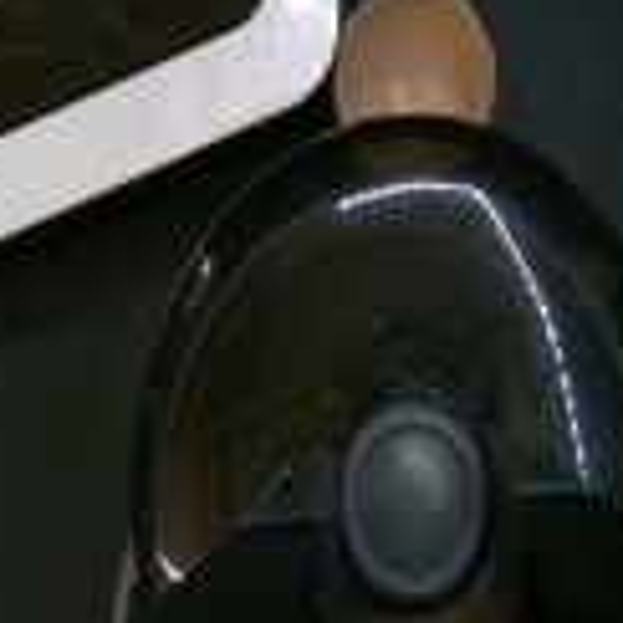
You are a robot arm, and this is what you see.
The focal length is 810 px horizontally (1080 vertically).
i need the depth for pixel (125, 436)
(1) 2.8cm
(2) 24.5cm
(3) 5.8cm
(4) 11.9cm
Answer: 2
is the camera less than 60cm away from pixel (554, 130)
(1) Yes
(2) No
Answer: 1
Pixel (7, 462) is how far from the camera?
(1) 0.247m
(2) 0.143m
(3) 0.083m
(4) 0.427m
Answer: 1
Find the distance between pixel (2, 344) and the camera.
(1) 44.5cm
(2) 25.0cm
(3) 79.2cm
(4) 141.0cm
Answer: 2
